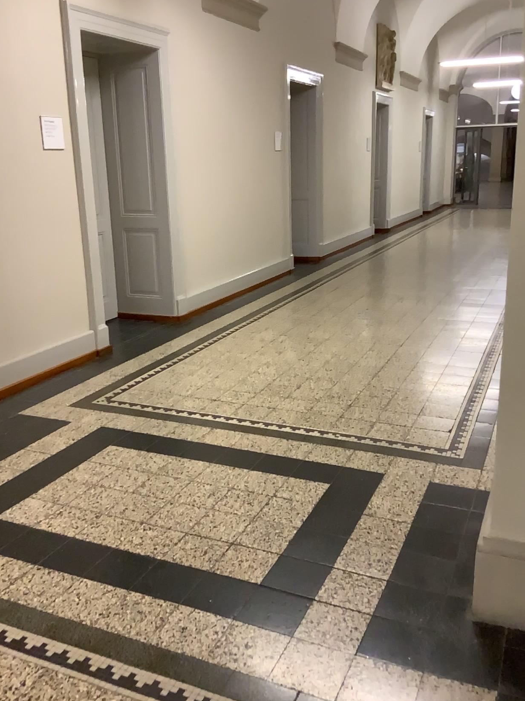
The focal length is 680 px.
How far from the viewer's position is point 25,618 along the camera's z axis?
220cm

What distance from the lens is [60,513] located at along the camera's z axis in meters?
2.85

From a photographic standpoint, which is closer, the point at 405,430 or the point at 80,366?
the point at 405,430

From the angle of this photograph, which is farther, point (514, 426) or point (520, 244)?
point (514, 426)

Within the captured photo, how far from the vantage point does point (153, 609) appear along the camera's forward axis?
7.38 ft

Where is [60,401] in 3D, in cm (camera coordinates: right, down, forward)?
(-125, 31, 421)

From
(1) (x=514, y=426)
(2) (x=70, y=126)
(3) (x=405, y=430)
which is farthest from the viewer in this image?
(2) (x=70, y=126)

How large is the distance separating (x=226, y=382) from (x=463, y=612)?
8.33ft

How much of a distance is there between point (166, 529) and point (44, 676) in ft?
2.74

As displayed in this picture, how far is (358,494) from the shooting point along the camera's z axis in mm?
2992

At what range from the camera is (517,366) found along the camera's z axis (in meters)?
1.95

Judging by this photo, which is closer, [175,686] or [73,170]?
[175,686]

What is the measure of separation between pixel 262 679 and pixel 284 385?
8.42ft

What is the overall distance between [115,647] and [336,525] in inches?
39.8

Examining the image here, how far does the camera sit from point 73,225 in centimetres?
488

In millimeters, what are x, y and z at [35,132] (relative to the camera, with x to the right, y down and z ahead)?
(-1489, -1427, 4399)

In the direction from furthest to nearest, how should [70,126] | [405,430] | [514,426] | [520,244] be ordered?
[70,126], [405,430], [514,426], [520,244]

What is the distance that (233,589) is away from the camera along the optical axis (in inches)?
92.4

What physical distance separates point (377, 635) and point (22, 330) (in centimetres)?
321

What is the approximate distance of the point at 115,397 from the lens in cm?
425

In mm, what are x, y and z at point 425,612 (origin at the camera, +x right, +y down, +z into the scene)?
(521, 838, 2215)

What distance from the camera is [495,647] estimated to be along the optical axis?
205cm

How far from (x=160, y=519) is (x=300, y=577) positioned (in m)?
0.69
